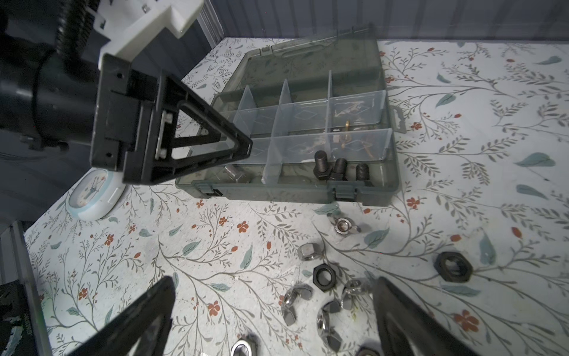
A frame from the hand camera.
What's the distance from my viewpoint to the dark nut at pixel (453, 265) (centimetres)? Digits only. 19.3
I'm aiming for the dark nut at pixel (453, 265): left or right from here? right
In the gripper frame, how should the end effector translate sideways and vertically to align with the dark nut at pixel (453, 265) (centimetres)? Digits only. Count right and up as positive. (17.2, -7.2)
